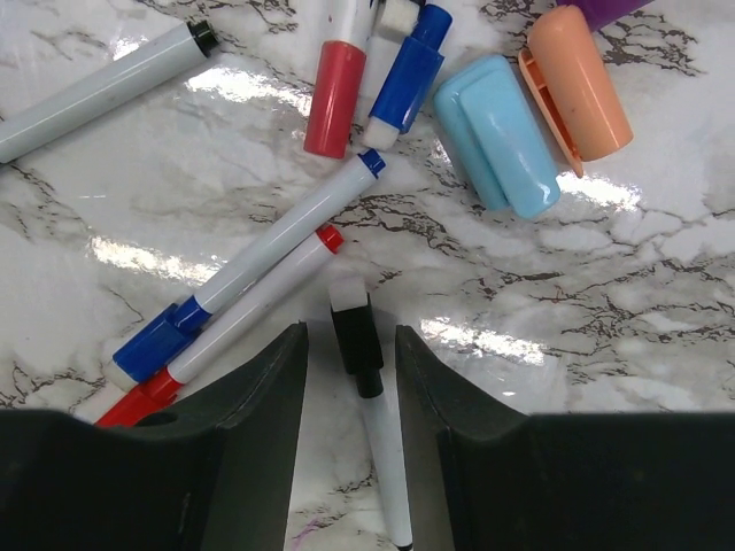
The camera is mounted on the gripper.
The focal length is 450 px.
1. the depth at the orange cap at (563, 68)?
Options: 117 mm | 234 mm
117 mm
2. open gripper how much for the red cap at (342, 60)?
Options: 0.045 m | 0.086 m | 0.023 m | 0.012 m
0.012 m
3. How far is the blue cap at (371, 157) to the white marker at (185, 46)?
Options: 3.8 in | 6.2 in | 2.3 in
2.3 in
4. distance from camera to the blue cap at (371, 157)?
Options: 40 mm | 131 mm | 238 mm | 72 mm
131 mm
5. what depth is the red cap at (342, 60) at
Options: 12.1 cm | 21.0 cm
12.1 cm
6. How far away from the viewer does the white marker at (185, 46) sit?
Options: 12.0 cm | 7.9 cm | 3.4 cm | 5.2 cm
12.0 cm
